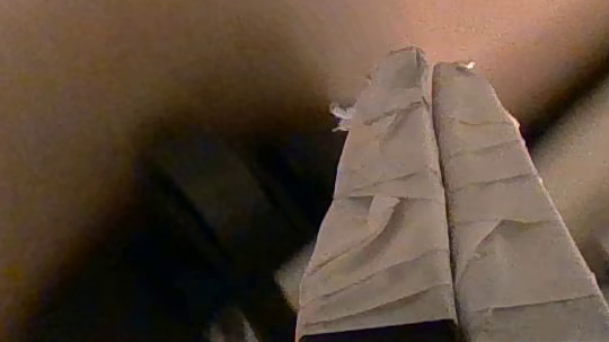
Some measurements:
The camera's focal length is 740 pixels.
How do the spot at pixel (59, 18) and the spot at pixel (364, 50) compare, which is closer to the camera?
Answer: Looks like the spot at pixel (59, 18).
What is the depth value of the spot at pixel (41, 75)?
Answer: Approximately 550mm.
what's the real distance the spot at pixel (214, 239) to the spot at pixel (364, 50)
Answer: roughly 359mm
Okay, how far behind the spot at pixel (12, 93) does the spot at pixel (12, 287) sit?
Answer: Around 147mm deeper.
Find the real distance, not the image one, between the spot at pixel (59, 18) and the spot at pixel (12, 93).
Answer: I get 65mm.
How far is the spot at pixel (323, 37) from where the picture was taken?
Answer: I'd estimate 793mm.
